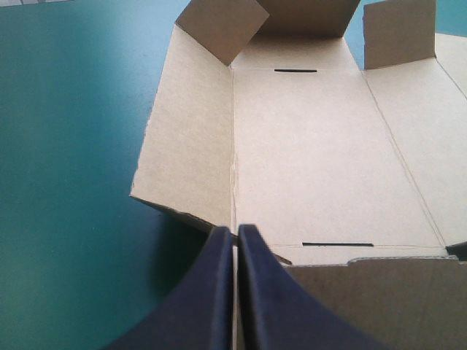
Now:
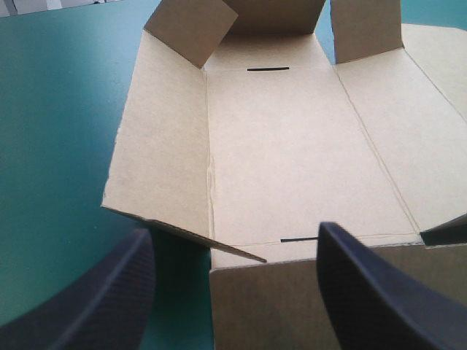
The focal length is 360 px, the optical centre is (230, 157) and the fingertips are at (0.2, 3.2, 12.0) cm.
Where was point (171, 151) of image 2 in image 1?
[198, 146]
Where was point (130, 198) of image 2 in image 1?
[158, 190]
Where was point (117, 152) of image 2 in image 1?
[146, 144]
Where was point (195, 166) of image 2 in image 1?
[219, 163]
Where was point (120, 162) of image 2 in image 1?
[148, 154]
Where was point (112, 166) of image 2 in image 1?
[141, 157]
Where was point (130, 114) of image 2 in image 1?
[159, 107]
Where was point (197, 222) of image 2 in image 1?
[220, 218]
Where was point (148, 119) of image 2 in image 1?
[176, 114]
